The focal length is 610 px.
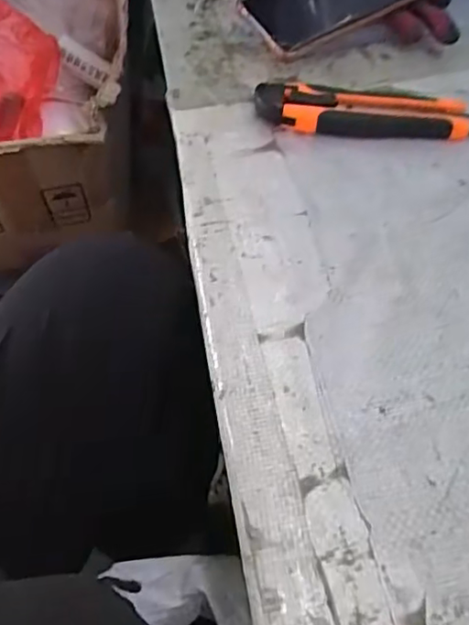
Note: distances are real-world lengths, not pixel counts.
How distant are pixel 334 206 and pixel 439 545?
0.194 metres

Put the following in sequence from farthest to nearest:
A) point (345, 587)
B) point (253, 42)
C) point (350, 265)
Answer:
point (253, 42) > point (350, 265) > point (345, 587)

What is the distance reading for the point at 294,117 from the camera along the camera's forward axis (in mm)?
396

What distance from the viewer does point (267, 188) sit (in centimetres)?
36.9

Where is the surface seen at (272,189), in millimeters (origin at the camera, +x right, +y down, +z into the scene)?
(23, -75, 369)

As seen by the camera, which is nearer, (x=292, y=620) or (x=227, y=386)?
(x=292, y=620)

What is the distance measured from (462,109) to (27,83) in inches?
19.87

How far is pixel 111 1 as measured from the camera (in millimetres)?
699

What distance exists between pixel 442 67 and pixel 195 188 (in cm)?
21.6

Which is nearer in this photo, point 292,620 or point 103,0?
point 292,620

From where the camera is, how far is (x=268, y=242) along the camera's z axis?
1.138 ft

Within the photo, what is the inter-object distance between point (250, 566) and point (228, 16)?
40.7cm

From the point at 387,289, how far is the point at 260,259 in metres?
0.072

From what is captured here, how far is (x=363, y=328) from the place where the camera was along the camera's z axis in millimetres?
323

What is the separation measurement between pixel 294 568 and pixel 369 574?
0.030 meters

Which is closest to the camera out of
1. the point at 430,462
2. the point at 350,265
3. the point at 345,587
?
the point at 345,587

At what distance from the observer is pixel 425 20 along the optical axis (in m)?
0.440

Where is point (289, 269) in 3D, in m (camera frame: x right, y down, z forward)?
(0.031, -0.024, 0.338)

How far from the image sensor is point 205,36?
468 millimetres

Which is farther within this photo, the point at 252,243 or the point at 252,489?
the point at 252,243

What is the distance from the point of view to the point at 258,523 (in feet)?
0.865

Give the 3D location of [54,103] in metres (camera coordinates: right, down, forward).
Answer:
(-0.226, -0.263, 0.751)

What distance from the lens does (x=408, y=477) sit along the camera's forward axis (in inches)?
10.98
